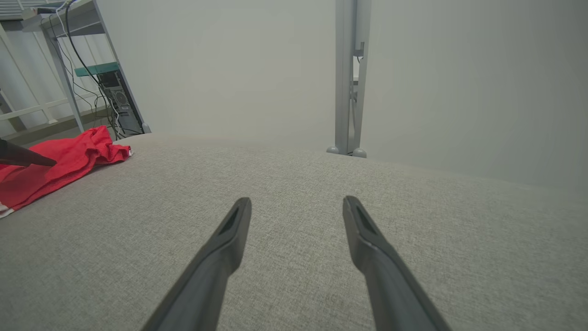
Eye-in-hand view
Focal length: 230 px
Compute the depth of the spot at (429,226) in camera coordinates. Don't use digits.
nineteen centimetres

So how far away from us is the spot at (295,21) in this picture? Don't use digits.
fifty-five centimetres

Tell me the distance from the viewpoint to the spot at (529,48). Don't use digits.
thirty-eight centimetres

